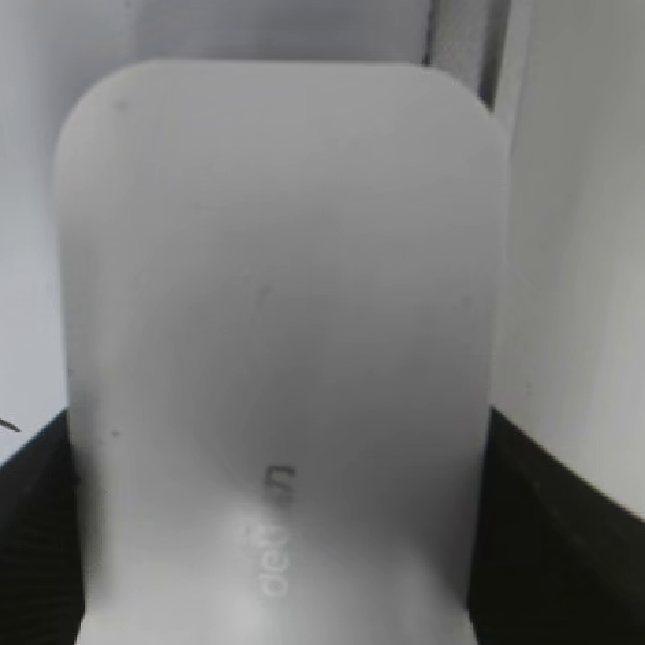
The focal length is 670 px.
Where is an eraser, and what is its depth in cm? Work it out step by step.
Location: (279, 298)
Edges: (67, 356), (489, 356)
Size in the image = 489 - 67 = 422 px
Actual size ≈ 5.9 cm
Depth = focal length × actual size / size in the image = 670 × 5.9 / 422 = 9.4 cm
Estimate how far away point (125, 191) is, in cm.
8.8
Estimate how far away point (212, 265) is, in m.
0.090
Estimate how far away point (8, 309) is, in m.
0.164
